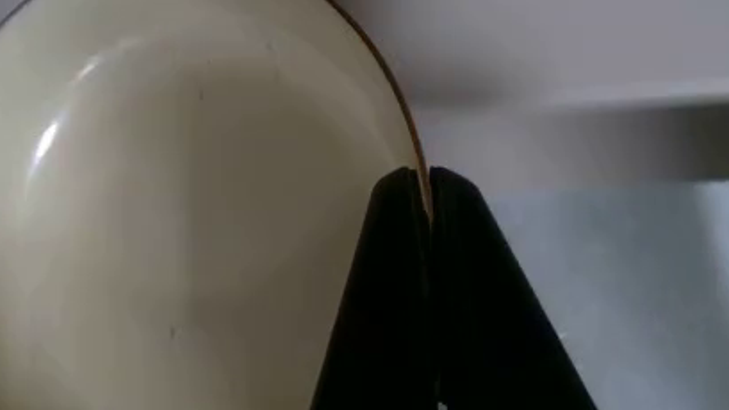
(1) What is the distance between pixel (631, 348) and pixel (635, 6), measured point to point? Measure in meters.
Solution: 0.427 m.
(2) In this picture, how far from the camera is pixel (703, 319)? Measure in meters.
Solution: 0.555 m.
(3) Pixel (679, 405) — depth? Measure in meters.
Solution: 0.559 m.
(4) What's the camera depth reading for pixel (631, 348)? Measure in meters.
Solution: 0.569 m.
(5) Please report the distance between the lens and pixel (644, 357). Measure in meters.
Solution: 0.567 m.
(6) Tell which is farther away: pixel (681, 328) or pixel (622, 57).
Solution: Pixel (681, 328).
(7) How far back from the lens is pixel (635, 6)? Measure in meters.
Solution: 0.240 m.
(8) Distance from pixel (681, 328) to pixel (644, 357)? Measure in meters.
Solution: 0.045 m.
